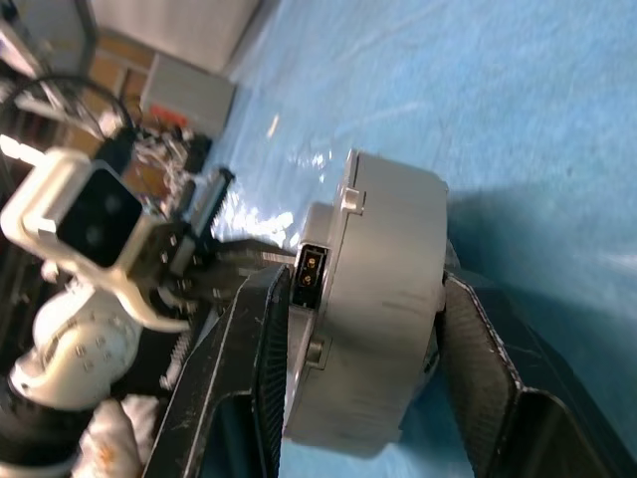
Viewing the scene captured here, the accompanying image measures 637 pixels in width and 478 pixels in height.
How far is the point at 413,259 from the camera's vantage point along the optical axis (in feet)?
0.314

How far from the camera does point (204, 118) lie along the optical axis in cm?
85.1

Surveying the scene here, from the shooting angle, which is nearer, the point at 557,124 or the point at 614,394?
the point at 614,394

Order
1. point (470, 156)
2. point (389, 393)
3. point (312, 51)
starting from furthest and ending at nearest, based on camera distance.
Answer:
1. point (312, 51)
2. point (470, 156)
3. point (389, 393)

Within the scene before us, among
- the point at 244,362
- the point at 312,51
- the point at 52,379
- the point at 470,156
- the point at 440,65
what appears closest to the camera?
the point at 244,362

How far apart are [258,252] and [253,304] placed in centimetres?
9.8

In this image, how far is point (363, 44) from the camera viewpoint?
9.97 inches

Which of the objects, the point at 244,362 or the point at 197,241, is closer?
the point at 244,362

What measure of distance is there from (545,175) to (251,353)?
93 millimetres

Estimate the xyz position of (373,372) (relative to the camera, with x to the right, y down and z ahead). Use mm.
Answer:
(14, 32, 95)

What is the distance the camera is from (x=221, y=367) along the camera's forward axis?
6.6 centimetres

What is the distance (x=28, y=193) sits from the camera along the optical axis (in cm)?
16.6

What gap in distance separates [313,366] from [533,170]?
83 millimetres

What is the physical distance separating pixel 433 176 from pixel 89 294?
225 mm

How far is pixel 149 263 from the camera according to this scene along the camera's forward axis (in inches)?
7.60

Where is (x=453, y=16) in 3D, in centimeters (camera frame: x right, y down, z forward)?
(6.1, -9.9, 17.1)

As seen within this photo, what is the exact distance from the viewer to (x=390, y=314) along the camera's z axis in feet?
0.298

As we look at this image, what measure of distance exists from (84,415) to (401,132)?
28.0 cm

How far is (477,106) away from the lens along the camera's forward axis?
0.462 feet

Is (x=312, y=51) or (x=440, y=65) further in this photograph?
(x=312, y=51)

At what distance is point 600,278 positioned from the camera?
89 mm

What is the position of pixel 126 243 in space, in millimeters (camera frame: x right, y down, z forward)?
(-93, 1, 194)

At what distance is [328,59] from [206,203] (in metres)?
0.176
